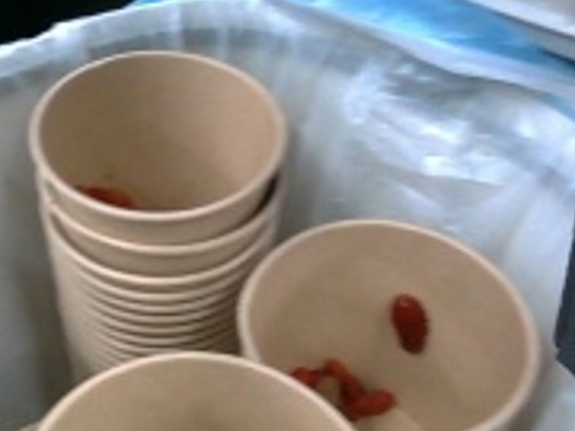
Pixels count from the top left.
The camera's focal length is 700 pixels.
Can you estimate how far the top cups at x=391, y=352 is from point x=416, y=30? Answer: Close to 10.5 cm.
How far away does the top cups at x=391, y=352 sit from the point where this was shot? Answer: Depth: 23.8 cm.
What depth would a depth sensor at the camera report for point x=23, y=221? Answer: 23.7 cm or so.
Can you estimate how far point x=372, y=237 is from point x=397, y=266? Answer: Straight line: 1.3 cm.
